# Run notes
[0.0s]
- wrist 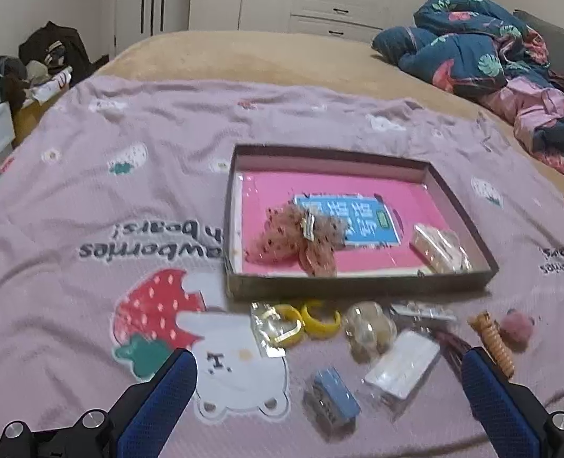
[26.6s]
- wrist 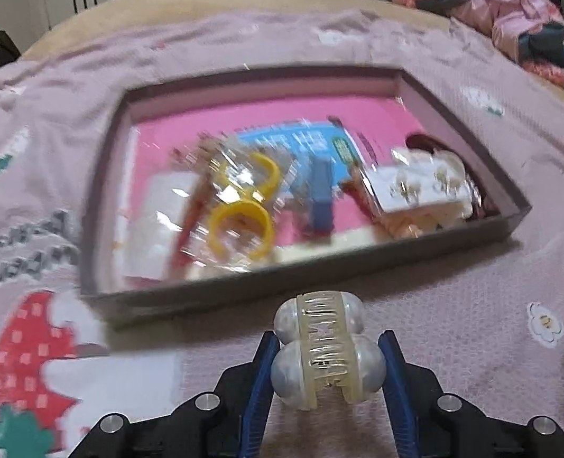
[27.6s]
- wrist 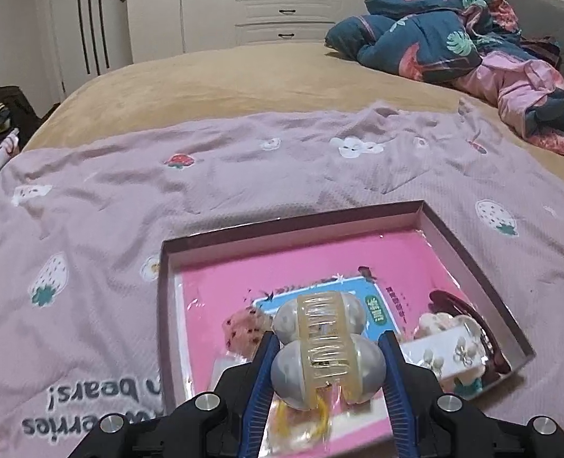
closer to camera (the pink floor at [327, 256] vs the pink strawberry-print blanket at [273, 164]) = The pink floor.
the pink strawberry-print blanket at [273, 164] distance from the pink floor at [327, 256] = 7.3 inches.
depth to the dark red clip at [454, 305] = 10.3 inches.
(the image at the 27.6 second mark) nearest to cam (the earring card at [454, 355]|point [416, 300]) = The earring card at [454, 355].
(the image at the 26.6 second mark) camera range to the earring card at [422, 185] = 7.8 inches.
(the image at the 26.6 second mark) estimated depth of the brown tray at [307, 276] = 6.6 inches.
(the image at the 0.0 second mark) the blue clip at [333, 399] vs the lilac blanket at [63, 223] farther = The lilac blanket.
